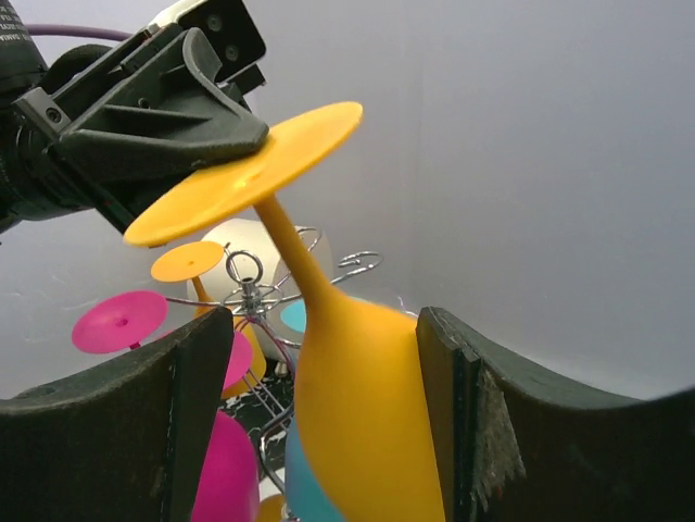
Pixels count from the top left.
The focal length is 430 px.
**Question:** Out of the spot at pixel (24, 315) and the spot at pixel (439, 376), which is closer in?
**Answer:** The spot at pixel (439, 376).

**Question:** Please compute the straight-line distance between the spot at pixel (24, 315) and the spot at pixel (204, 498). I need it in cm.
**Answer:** About 60.7 centimeters.

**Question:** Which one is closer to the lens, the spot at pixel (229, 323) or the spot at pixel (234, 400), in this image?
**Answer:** The spot at pixel (229, 323).

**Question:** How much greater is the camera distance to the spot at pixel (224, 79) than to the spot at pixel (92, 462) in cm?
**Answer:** About 20.2 centimeters.

